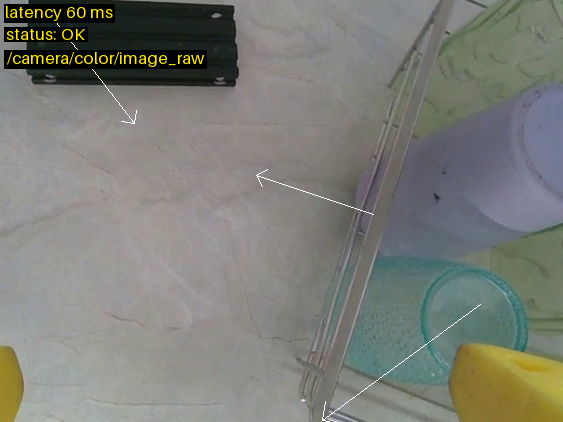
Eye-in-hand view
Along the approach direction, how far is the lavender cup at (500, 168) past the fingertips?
10.4cm.
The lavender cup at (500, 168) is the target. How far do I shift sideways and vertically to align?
11.5cm right; 0.7cm up.
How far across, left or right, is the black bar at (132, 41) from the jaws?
7.2cm left.
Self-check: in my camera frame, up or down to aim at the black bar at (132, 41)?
Up.
